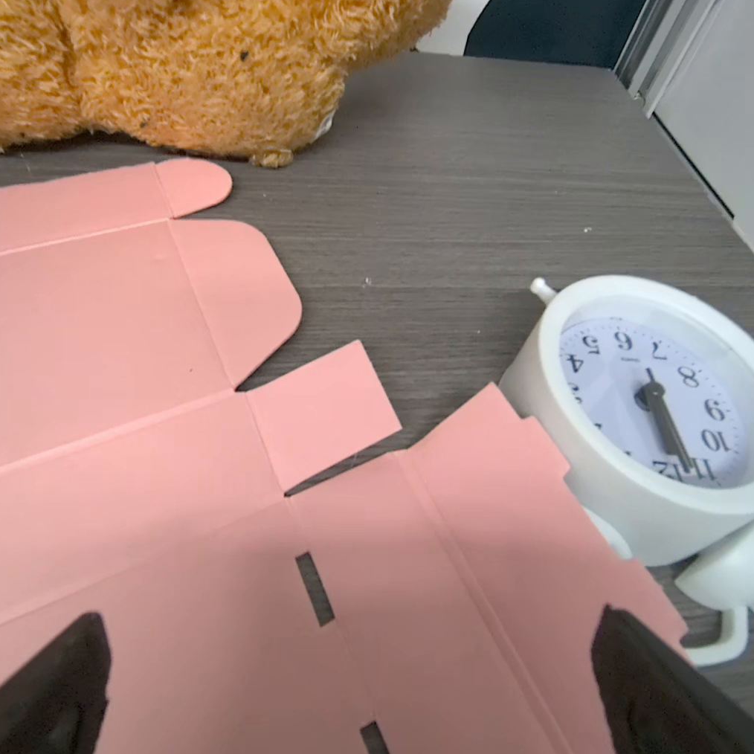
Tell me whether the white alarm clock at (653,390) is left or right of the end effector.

right

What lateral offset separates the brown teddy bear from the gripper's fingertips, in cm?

left: 6.4 cm

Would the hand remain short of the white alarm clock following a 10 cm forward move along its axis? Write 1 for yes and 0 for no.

0

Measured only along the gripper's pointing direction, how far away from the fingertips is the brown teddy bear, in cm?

about 15.7 cm

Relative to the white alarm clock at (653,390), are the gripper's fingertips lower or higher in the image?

lower

